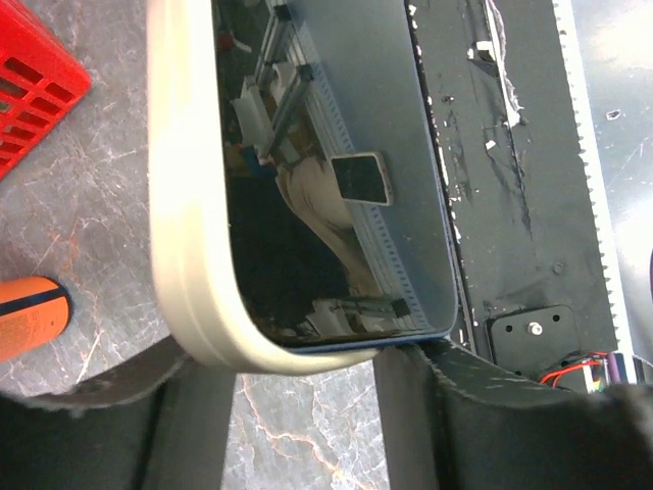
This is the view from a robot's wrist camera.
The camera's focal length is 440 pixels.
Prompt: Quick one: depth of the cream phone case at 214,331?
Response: The range from the camera to the cream phone case at 214,331 is 63 millimetres.

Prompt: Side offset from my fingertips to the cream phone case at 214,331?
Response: The left-right offset of the cream phone case at 214,331 with respect to the end effector is 13 millimetres left.

